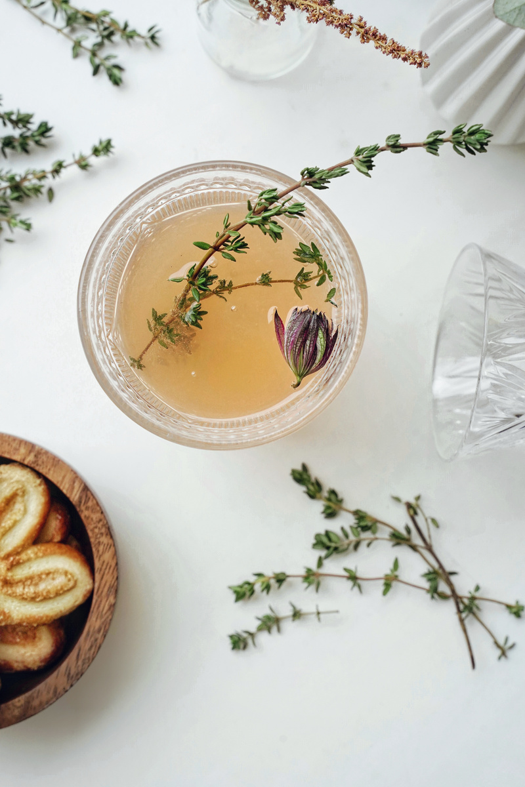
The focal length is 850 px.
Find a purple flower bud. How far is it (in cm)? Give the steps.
Position in the image: (305, 342)
Endpoints: (300, 384), (304, 308)
Size in pixels = sqrt((304 - 300)^2 + (384 - 308)^2) = 76 px
True size ≈ 2.3 cm
Depth = focal length * true size / size in pixels = 850 * 2.3 / 76 = 25.7 cm
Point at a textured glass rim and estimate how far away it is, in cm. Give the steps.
Position in the image: (239, 422)
Endpoints: (104, 221), (335, 394)
Size in pixels = sqrt((335 - 104)^2 + (394 - 221)^2) = 289 px
True size ≈ 9.4 cm
Depth = focal length * true size / size in pixels = 850 * 9.4 / 289 = 27.6 cm
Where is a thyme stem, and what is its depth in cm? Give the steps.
Position in the image: (445, 580)
Endpoints: (407, 503), (474, 668)
Size in pixels = sqrt((474 - 407)^2 + (668 - 503)^2) = 178 px
True size ≈ 6.4 cm
Depth = focal length * true size / size in pixels = 850 * 6.4 / 178 = 30.6 cm
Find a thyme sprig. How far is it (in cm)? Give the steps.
Position in the image: (287, 208)
Endpoints: (130, 359), (480, 126)
Size in pixels = sqrt((480 - 130)^2 + (359 - 126)^2) = 420 px
True size ≈ 11.9 cm
Depth = focal length * true size / size in pixels = 850 * 11.9 / 420 = 24.1 cm
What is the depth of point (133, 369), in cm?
28.4
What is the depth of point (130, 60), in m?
0.310
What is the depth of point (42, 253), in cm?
31.1
